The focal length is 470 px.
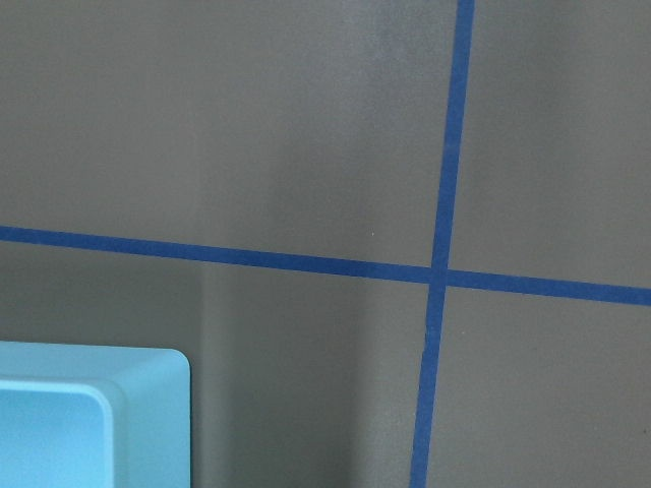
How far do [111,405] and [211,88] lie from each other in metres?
0.20

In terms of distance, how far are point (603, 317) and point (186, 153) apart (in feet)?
0.90

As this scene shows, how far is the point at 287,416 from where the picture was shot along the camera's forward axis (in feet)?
0.99

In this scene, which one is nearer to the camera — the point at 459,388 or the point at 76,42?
the point at 459,388

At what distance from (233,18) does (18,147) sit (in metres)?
0.17

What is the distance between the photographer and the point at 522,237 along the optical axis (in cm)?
28.0

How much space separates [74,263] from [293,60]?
19.7cm

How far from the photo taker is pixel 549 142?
0.907 ft

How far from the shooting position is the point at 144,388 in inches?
9.40

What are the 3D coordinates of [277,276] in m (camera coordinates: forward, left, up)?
(0.299, 0.031, -0.021)

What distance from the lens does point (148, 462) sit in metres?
0.24

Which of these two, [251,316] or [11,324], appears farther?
[11,324]

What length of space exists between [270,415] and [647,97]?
0.30 meters

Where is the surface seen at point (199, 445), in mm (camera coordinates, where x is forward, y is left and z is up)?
(309, 83, -134)

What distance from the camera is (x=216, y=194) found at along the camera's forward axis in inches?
11.87

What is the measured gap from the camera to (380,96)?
287mm

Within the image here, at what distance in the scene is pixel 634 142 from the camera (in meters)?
0.27

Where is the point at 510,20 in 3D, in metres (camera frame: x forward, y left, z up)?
(0.277, -0.109, 0.131)

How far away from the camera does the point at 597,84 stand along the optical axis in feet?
0.89

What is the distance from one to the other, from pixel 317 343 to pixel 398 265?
7.0 cm
